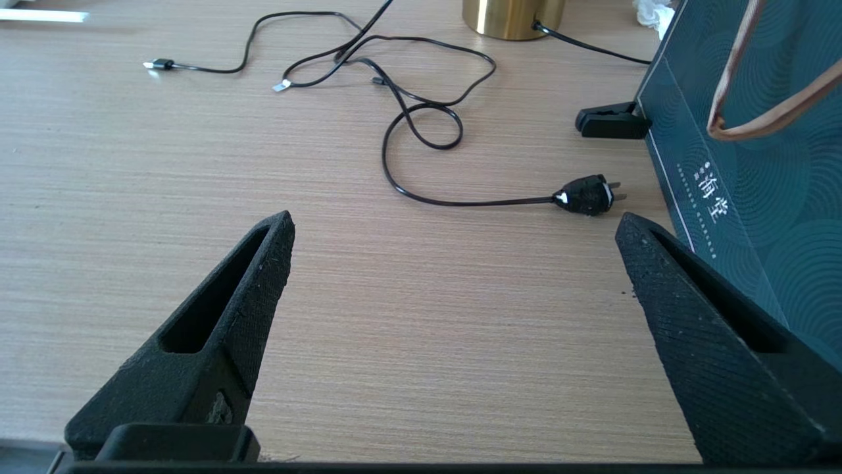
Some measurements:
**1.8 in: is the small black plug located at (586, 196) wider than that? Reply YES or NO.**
NO.

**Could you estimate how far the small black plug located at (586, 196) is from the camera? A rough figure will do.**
~33 cm.

